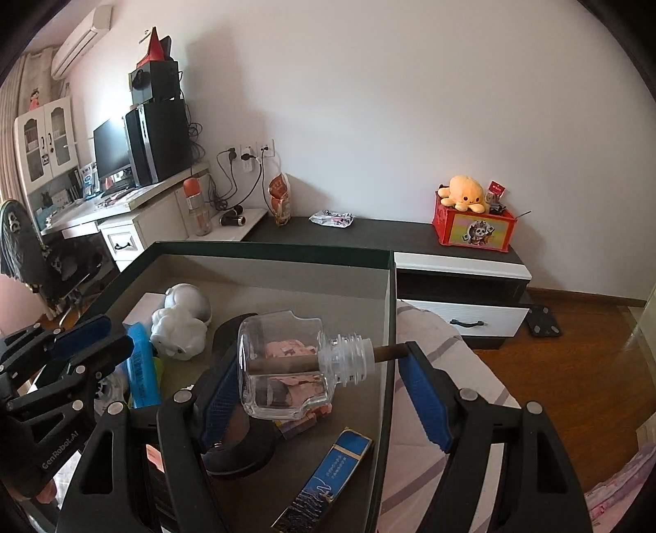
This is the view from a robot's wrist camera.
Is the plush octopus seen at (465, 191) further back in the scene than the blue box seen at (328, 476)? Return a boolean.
True
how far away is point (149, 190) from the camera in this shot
Around 756 millimeters
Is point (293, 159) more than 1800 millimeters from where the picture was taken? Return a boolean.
False
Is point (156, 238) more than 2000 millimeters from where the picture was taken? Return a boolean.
False
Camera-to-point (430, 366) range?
Around 90 millimeters
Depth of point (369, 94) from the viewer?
Around 803 millimeters
